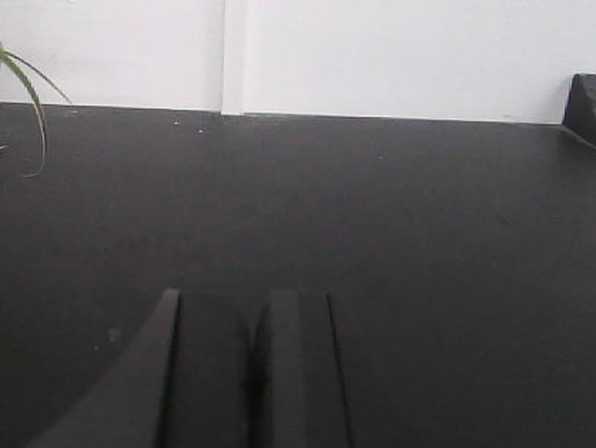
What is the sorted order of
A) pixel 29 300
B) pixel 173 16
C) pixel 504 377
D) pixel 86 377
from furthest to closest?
pixel 173 16
pixel 29 300
pixel 504 377
pixel 86 377

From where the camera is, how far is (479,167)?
2.496 feet

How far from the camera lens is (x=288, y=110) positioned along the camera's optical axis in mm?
892

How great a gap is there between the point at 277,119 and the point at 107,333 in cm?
48.2

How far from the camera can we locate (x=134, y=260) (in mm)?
523

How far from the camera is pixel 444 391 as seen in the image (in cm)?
41.4

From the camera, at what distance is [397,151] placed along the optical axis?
0.791 m

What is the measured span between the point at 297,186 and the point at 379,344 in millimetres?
257

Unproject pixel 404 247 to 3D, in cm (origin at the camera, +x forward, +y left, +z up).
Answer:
(57.6, -8.5, -1.8)

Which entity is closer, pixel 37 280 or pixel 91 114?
pixel 37 280

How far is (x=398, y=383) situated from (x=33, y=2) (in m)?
0.641

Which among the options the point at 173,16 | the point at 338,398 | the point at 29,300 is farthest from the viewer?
the point at 173,16

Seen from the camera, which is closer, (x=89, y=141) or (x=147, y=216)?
(x=147, y=216)

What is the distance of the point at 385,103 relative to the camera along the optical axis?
2.954ft

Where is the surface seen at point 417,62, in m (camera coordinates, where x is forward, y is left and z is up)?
(0.881, -0.150, 0.205)

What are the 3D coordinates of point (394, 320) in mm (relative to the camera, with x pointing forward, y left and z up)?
(478, -63, -63)

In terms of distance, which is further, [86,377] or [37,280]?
[37,280]

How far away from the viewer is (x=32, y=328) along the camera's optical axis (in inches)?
17.12

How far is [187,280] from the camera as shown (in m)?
0.502

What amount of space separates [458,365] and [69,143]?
48.5cm

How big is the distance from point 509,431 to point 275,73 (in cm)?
58.1

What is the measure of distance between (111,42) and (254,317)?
0.499 meters

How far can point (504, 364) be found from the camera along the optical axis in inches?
17.48
